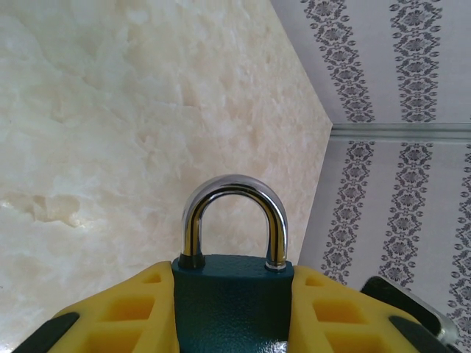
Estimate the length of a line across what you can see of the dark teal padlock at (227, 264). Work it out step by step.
Real size ≈ 3.6 cm
Edge pixels: (172, 264), (291, 264)
Apparent size = 291 - 172 = 119 px
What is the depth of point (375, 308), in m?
0.067
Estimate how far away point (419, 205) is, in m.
0.679
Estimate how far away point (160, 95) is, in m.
0.327
